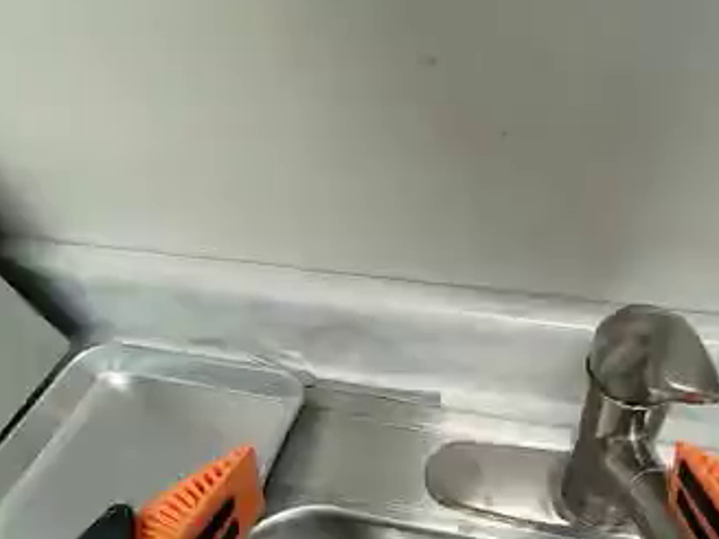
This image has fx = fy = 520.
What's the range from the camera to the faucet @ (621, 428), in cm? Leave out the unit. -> 24.0
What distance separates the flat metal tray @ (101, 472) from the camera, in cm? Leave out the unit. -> 46.3
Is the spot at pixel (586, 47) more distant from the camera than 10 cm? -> Yes
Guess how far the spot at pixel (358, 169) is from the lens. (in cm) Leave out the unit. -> 35.5
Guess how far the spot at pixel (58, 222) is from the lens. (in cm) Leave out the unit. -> 51.3
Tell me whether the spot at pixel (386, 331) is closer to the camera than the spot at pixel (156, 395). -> Yes
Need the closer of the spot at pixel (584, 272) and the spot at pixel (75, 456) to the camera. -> spot at pixel (584, 272)
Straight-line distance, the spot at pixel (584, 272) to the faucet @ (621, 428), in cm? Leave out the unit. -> 13.3
